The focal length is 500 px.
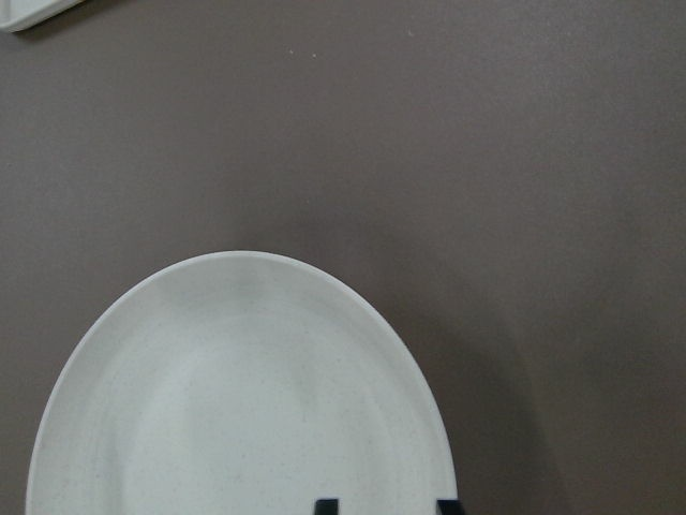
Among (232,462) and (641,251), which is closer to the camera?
(641,251)

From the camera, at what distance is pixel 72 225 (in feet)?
0.976

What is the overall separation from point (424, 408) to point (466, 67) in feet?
0.514

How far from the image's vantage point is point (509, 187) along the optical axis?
21.6cm

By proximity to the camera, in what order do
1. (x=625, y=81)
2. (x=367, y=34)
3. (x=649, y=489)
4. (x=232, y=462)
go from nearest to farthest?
(x=649, y=489) → (x=625, y=81) → (x=232, y=462) → (x=367, y=34)

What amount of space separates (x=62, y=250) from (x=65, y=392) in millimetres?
94

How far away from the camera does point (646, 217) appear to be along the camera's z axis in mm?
196

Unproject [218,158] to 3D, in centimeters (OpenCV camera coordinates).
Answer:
(-6.9, -5.4, 27.2)

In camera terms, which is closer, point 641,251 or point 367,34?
point 641,251

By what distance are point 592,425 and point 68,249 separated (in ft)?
0.945

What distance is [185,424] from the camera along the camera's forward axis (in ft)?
0.791

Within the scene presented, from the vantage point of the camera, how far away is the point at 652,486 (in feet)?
0.581

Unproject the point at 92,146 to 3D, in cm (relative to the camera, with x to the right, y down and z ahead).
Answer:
(-15.5, -6.7, 30.5)

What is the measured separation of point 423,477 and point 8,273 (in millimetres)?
277

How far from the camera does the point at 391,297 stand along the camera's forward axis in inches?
8.80

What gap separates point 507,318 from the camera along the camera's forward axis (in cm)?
20.5

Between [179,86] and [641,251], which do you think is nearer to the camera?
[641,251]

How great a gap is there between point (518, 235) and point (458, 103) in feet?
0.228

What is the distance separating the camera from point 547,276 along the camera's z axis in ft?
0.667

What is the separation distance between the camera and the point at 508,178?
21.7 cm

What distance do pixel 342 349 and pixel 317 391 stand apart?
22 mm

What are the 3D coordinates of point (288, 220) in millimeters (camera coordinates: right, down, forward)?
(-28, -18, 249)

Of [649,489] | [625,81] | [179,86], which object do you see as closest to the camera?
[649,489]
